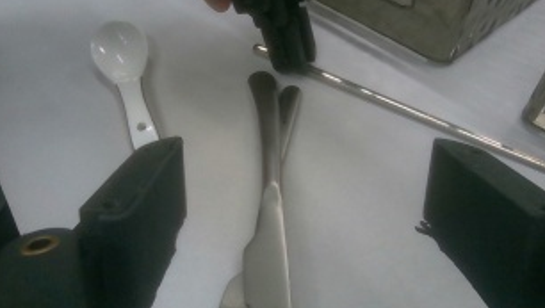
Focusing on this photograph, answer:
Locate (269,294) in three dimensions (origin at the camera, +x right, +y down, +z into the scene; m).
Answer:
(-0.001, 0.060, 0.168)

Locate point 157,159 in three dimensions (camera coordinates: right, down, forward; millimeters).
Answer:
(-25, 1, 85)

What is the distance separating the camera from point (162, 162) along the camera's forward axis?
0.274 feet

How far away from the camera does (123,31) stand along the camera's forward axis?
0.293 meters

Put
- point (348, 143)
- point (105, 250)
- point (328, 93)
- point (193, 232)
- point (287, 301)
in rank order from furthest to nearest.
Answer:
point (328, 93), point (348, 143), point (193, 232), point (287, 301), point (105, 250)

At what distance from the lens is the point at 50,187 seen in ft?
0.749

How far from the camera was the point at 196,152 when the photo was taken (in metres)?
0.237

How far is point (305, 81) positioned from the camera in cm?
27.1

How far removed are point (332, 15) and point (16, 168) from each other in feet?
0.844

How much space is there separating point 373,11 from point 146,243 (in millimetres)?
266

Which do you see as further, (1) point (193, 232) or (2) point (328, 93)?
(2) point (328, 93)

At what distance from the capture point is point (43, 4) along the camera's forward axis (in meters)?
0.368

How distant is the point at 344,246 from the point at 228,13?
23.2 cm

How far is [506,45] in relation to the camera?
278mm

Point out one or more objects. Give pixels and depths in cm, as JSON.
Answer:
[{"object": "knife", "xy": [268, 269], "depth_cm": 17.5}]

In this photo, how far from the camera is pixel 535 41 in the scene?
0.914 ft

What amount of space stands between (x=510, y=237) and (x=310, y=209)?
0.136 metres

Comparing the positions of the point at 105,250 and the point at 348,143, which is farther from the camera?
the point at 348,143
